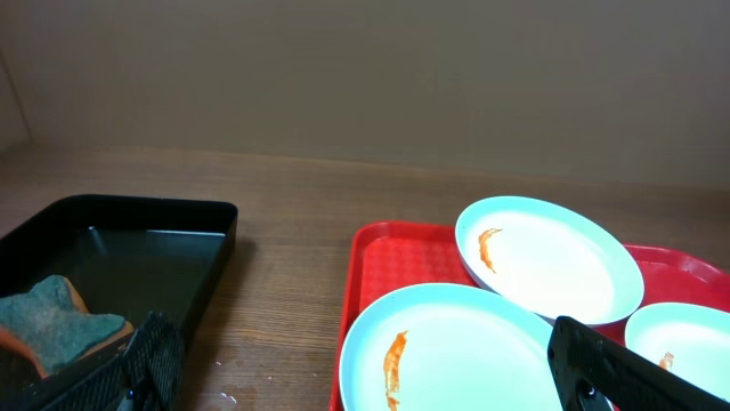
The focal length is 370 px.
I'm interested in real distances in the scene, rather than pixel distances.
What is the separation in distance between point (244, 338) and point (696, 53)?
0.714 metres

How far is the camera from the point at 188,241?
0.389 m

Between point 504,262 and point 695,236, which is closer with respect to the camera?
point 504,262

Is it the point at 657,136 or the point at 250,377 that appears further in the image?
the point at 657,136

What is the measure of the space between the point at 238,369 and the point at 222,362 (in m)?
0.014

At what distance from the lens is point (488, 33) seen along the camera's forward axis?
1.723 ft

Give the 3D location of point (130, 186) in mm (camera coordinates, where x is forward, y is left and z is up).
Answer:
(486, 310, 26)

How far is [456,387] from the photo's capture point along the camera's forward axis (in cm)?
26.9

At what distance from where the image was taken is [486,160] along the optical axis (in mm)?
625

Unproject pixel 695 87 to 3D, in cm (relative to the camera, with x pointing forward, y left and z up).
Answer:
(56.5, -50.8, 18.4)

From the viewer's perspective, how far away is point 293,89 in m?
0.566

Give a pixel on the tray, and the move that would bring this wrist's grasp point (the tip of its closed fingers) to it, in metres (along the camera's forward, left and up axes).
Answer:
[392,251], offset (0.310, -0.031, -0.015)

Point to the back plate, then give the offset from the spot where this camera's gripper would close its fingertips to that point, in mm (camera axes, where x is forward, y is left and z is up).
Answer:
(542, 257), offset (310, -195, -22)

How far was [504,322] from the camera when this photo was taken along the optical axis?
0.318m

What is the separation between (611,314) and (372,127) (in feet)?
1.336

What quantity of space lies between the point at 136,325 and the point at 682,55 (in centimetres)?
76.6

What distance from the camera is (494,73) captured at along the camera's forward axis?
21.77 inches

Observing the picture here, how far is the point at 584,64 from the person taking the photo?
547 mm

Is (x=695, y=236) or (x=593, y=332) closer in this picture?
(x=593, y=332)
